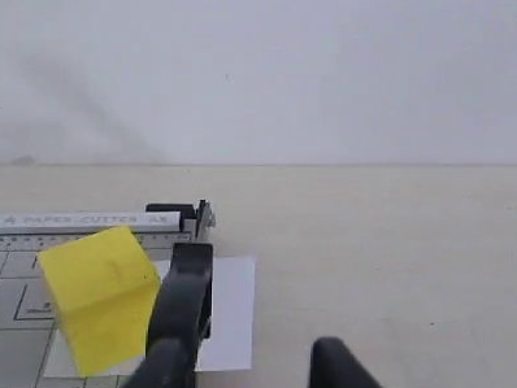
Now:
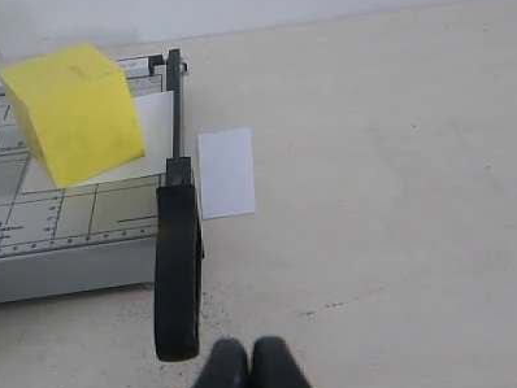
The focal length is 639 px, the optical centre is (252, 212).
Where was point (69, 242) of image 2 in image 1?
out of view
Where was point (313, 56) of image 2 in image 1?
[338, 210]
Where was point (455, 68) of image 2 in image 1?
[476, 251]
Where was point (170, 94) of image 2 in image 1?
hidden
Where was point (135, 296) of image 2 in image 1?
out of view
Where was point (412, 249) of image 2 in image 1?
out of view
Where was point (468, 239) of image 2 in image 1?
out of view
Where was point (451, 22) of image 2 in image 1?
[476, 189]
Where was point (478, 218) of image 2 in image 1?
out of view
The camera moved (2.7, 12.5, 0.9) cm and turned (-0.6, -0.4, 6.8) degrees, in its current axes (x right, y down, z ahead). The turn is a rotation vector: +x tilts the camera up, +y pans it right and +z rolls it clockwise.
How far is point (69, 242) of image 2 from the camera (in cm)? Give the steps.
Same point in image 1: out of view, so can't triangulate
Depth by eye ≈ 35.4 cm
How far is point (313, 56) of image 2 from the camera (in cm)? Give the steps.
Same point in image 1: (338, 210)
Lens distortion: small
With the camera's turn undone = (338, 210) rotated by (0.6, 0.4, -6.8) degrees = (341, 193)
Disparity in y = 193 − 56 = 137 px
Pixels from centre = 193 − 212 = -19 px
Depth = (focal length × move down − pixels from centre × move ahead) ÷ disparity = (639 × 12.5 − (-19) × 0.9) ÷ 137 = (7987.5 − (-17.1)) ÷ 137 = 8004.6 ÷ 137 = 58.4 cm
